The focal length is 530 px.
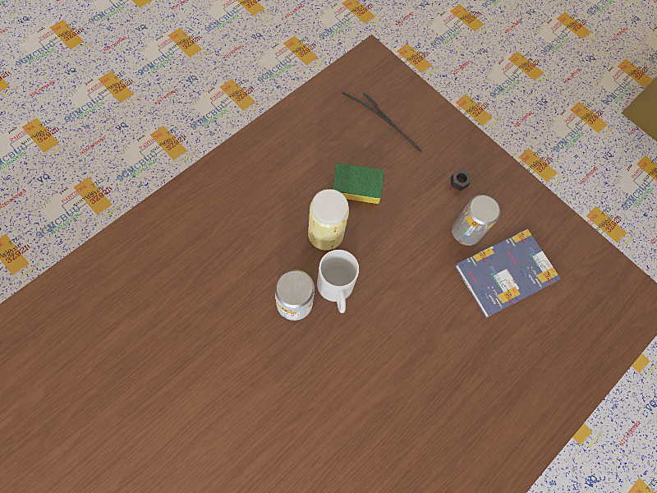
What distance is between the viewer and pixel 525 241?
115.1 cm

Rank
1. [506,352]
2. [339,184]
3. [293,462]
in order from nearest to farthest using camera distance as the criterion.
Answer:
[293,462] < [506,352] < [339,184]

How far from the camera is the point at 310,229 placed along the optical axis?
3.559 feet

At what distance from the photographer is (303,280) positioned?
3.257ft

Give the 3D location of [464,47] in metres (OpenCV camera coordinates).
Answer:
(0.573, -0.840, 2.247)

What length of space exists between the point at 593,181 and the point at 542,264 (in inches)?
43.96

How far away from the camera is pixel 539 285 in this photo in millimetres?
1118

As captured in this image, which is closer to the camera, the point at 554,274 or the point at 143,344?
the point at 143,344

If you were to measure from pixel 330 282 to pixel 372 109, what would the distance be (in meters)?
0.44

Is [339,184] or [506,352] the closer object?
[506,352]

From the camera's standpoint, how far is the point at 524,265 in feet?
3.71

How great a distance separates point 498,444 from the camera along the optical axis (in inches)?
40.00

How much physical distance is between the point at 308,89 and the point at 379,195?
0.33 m

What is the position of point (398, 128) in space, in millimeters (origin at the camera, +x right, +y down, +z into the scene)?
(164, -276, 1247)

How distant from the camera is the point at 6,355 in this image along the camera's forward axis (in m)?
1.02

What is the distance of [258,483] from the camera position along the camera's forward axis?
96.7 cm

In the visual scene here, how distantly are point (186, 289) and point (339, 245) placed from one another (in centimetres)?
33.1

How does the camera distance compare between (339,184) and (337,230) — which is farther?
(339,184)

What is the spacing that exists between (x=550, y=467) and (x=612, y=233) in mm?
877

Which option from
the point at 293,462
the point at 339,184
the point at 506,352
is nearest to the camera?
the point at 293,462

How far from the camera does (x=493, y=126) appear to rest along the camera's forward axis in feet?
6.94

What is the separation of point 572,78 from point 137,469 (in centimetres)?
216.0

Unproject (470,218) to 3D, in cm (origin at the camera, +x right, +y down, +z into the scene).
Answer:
(28.1, -5.6, 105.2)
